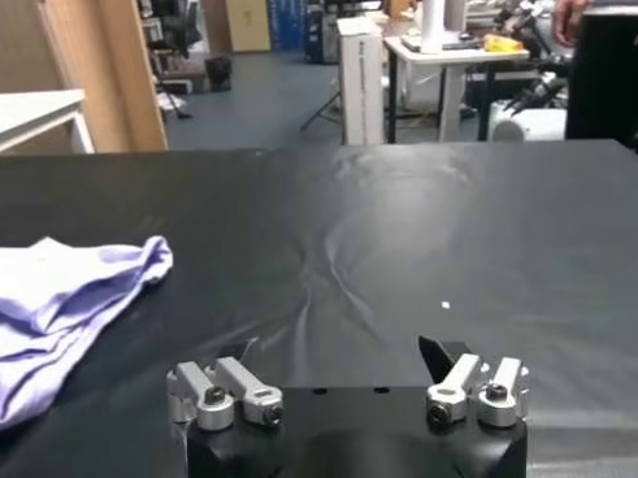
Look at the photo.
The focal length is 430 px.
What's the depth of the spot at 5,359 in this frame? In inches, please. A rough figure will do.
12in
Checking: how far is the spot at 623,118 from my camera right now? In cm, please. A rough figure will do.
105cm
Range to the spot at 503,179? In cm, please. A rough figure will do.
52cm
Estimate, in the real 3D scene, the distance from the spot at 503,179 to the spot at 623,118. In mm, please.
776mm
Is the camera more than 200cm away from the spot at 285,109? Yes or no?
yes
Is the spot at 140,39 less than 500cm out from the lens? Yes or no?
yes
